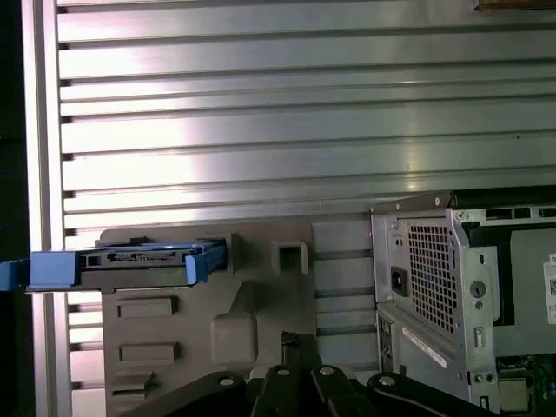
**Question:** Which one is closer to the lens, the spot at pixel (132, 155) or the spot at pixel (193, 255), in this image?
**Answer:** The spot at pixel (193, 255) is in front.

**Question:** How far away does the spot at pixel (398, 123) sit from the point where this was shot? In centimeters, please. Round it.
**Answer:** 37 centimeters.

**Question:** farther from camera: the spot at pixel (109, 261) than the spot at pixel (313, 165)?
**Answer:** no

**Question:** What depth would a depth sensor at the camera report for the spot at pixel (310, 307)? In centimeters, please. Round it.
**Answer:** Approximately 36 centimeters.

**Question:** what's the real distance the spot at pixel (109, 261) to the spot at pixel (398, 123)
In centimeters, please. Round it.
**Answer:** Estimated: 31 centimeters.

**Question:** What's the range from the camera to the spot at pixel (439, 76)? In centimeters, please. Round it.
**Answer:** About 37 centimeters from the camera.

**Question:** Measure how far the spot at pixel (310, 307) and the spot at pixel (193, 255) are from each other. In centimeters, please. Round it.
**Answer:** They're about 19 centimeters apart.

